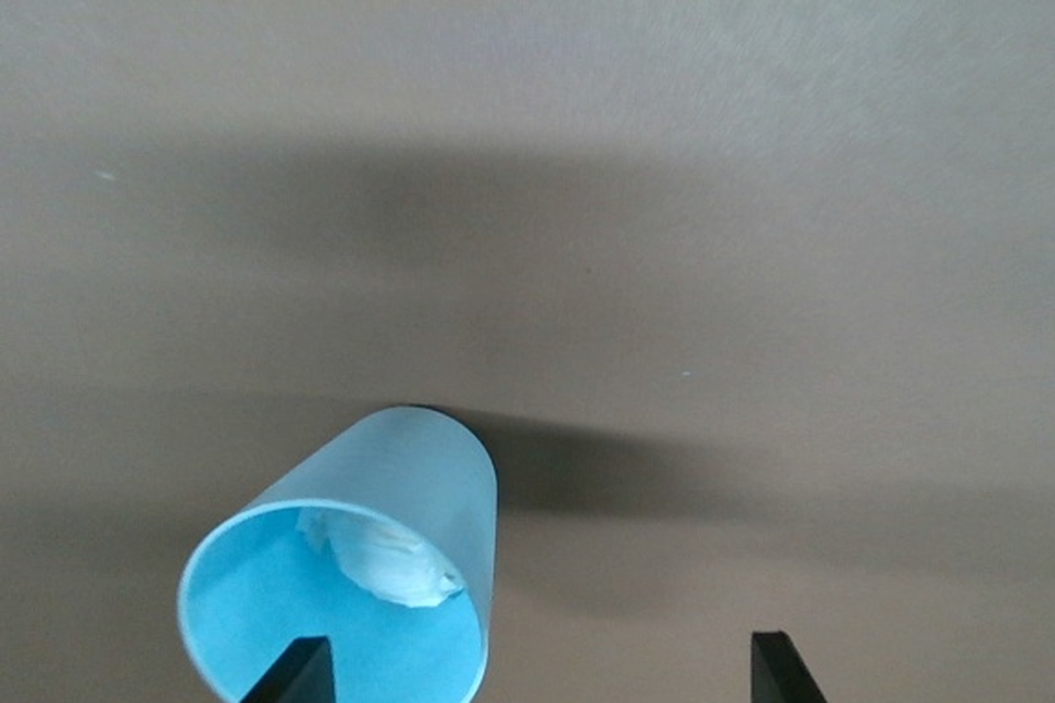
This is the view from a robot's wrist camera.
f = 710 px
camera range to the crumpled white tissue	22.4 centimetres.
